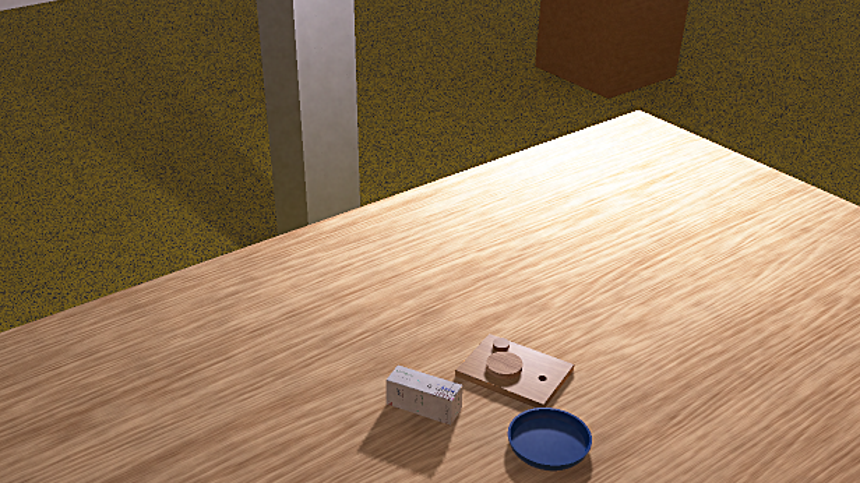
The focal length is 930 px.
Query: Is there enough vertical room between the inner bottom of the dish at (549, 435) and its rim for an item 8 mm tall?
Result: yes
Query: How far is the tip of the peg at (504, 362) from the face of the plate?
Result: 8 mm
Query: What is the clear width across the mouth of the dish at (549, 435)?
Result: 86 mm
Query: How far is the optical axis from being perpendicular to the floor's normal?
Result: 31 degrees
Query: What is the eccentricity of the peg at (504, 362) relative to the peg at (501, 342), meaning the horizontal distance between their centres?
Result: 41 mm
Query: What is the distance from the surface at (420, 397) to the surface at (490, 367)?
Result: 107 mm
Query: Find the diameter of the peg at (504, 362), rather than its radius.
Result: 43 mm
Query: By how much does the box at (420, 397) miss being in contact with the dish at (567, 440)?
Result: 63 mm
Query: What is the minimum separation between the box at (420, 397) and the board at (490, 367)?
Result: 48 mm
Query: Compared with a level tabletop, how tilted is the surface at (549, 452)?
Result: 0 degrees
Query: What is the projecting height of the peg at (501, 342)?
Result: 6 mm
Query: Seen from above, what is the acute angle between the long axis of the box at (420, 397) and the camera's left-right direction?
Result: 25 degrees
